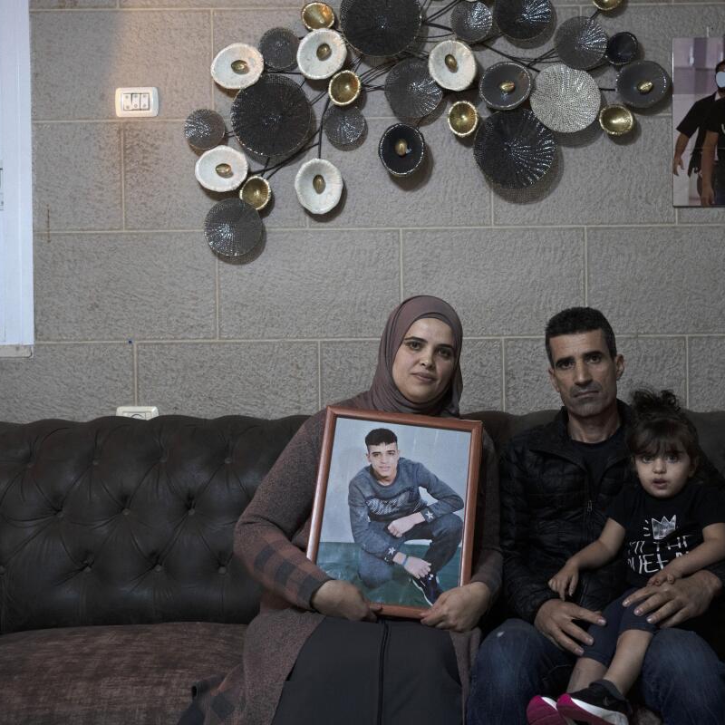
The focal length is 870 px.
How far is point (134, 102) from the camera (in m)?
2.873
